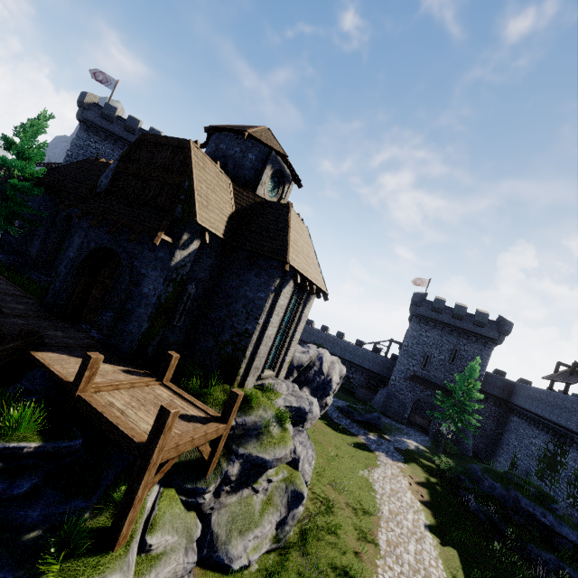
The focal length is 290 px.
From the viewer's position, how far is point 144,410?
8.29m

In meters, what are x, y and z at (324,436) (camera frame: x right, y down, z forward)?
(2.66, 11.03, 21.58)

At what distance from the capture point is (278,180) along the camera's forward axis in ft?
57.6

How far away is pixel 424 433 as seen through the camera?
36562 millimetres

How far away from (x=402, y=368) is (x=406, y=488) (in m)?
21.3

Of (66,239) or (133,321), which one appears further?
(66,239)

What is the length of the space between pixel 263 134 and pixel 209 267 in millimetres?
8843

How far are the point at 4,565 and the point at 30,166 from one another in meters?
19.4

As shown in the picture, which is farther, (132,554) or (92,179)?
(92,179)

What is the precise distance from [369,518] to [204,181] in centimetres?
1768

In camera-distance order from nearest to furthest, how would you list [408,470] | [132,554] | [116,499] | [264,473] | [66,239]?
[132,554], [116,499], [264,473], [66,239], [408,470]

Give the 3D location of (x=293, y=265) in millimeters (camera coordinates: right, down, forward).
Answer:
(174, -987, 12391)

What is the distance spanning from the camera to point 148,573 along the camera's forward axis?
6.85 m

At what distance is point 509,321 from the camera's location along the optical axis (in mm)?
35469

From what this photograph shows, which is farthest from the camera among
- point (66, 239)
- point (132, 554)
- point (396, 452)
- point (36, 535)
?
point (396, 452)

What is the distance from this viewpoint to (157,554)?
23.9 ft

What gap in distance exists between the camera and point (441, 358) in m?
37.9

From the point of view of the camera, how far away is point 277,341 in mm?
15547

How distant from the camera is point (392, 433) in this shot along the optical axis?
99.2 ft

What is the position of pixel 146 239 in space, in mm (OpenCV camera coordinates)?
(-5733, -1984, 11648)

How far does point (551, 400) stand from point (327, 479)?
25.2 m

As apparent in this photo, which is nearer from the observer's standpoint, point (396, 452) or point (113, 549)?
point (113, 549)

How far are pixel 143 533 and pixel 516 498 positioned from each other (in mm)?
23813
